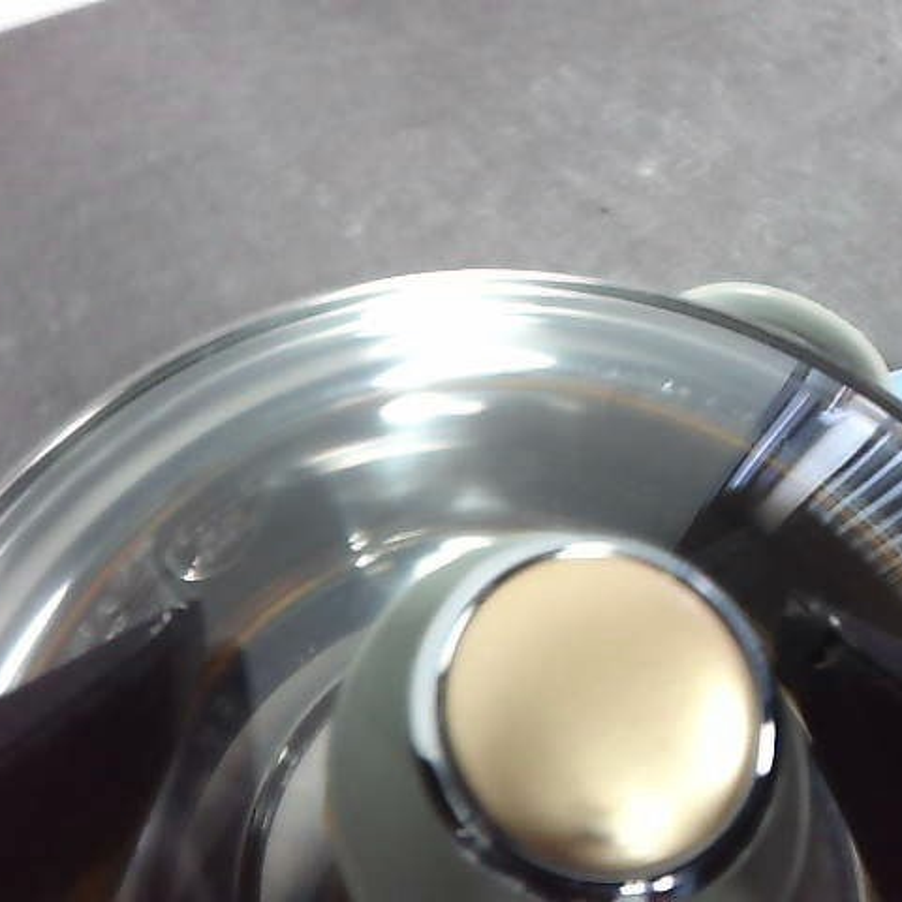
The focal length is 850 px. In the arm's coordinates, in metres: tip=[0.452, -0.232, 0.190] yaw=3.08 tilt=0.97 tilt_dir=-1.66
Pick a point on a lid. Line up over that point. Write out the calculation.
Lid: at (324, 451)
Going straight down, the gripper lands at: (494, 624)
Offset right in the picture ≈ -0.038 m
Offset up in the picture ≈ 0.060 m
Picture right, in the arm's axes = (cos(yaw), sin(yaw)) = (cos(3.08), sin(3.08)) = (-0.998, 0.062)
Picture up, in the arm's axes = (-sin(yaw), cos(yaw)) = (-0.062, -0.998)
Move = offset right × picture right + offset up × picture up = -0.038 × (-0.998, 0.062) + 0.060 × (-0.062, -0.998) = (0.034, -0.062) m
Target = tip + move = (0.452, -0.232) + (0.034, -0.062) = (0.486, -0.294) m
Distance to move = √(0.034² + (-0.062)²) = 0.071 m
Lined up to begin with (within 0.02 m)? 0.071 ≥ 0.02, so no
